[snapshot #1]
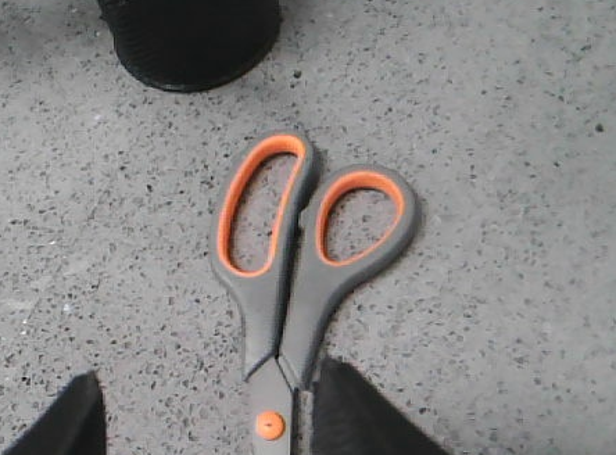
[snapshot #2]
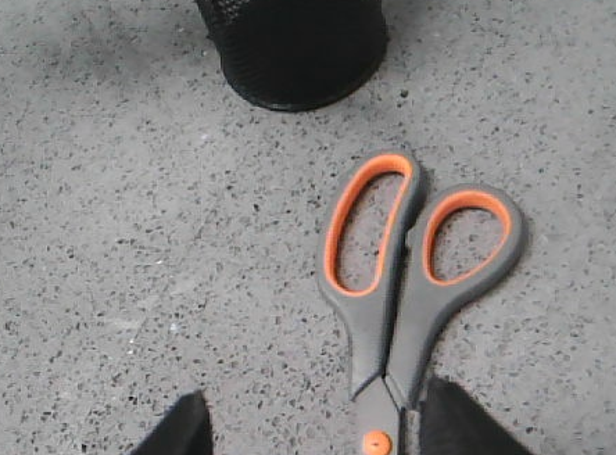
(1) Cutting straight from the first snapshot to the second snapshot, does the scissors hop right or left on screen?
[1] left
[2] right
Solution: 2
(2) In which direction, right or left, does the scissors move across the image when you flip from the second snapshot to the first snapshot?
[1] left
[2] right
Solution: 1
